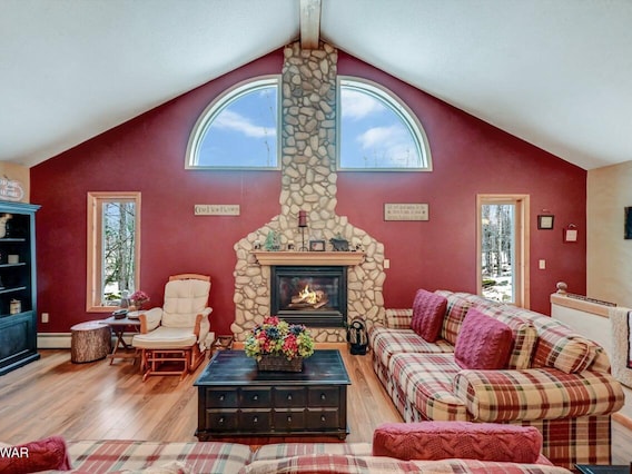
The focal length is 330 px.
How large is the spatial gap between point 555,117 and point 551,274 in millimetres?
2162

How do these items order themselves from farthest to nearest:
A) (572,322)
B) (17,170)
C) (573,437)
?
(17,170) > (572,322) > (573,437)

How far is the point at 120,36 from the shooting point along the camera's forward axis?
3.04m

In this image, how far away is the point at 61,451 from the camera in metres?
0.98

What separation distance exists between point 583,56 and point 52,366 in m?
6.39

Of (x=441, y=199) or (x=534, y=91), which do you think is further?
(x=441, y=199)

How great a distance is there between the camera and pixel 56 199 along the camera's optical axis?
4386 millimetres

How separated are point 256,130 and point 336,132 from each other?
1.16 metres

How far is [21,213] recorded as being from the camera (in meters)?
3.82

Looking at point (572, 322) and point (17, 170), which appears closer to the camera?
point (572, 322)

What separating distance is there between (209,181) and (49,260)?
2481 mm

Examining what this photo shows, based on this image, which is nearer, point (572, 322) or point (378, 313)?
point (572, 322)

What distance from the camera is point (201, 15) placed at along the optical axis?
127 inches

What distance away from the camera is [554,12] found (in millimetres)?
2739

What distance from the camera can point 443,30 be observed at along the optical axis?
336 cm

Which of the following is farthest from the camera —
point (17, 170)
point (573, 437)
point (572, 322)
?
point (17, 170)

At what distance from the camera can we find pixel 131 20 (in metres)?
2.94

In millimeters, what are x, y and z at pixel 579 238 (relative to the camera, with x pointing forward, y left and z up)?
(4787, -3716, -24)

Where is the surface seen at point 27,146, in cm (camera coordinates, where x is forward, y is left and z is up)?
(392, 360, 113)

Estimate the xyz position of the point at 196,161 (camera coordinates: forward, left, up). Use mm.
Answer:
(4603, 1717, 1074)

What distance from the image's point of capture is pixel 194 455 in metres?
1.46

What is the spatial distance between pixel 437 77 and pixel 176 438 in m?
4.72

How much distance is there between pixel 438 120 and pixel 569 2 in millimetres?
2153
